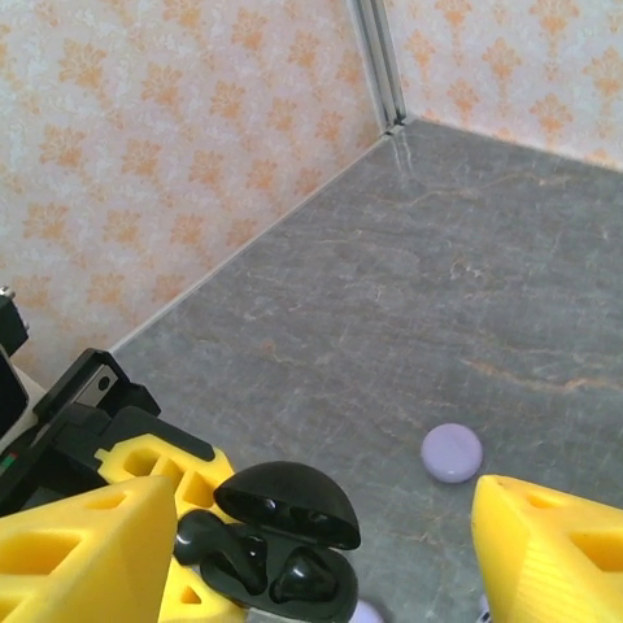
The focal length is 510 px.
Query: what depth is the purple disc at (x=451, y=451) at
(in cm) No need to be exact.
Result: I'd say 41 cm.
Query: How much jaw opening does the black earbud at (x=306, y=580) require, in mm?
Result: I'd estimate 15 mm.
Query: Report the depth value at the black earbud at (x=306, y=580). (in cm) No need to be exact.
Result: The black earbud at (x=306, y=580) sits about 14 cm away.
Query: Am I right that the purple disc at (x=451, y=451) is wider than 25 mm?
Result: Yes.
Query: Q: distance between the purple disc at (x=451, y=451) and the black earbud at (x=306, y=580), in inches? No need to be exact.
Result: Around 12 in.
